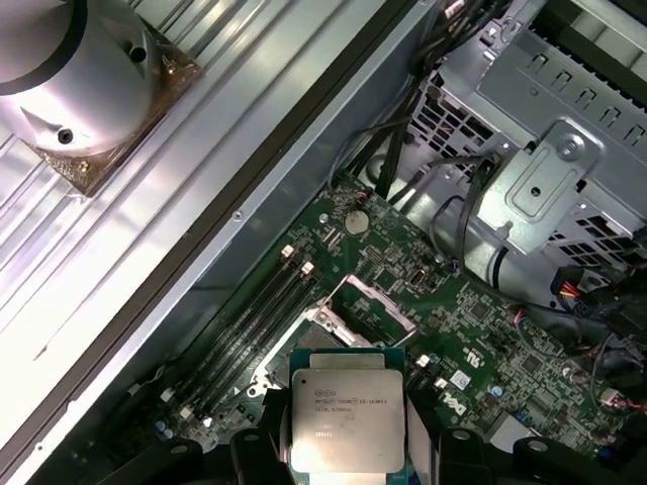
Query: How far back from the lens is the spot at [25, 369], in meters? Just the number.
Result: 0.355
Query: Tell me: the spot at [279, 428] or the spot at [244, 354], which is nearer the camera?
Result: spot at [279, 428]
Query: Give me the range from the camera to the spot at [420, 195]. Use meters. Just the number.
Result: 0.347
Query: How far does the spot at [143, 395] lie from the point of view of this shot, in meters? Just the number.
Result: 0.314
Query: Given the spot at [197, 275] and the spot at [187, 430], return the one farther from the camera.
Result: spot at [187, 430]
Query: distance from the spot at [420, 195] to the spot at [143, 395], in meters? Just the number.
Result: 0.281
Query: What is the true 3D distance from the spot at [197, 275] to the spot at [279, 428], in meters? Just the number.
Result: 0.087
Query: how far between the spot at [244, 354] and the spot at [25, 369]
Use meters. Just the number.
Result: 0.207
